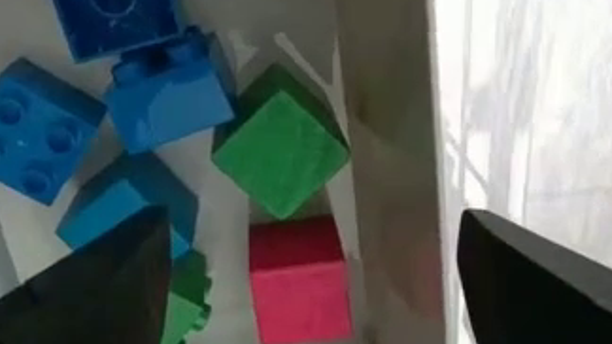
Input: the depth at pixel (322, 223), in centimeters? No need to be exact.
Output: 21 centimeters
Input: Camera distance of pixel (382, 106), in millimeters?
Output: 171 millimeters
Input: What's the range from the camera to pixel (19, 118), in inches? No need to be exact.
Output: 7 inches
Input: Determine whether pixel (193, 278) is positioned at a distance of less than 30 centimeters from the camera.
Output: yes
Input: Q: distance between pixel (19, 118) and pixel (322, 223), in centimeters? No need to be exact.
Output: 10 centimeters
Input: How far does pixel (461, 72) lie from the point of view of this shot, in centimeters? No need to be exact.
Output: 21 centimeters
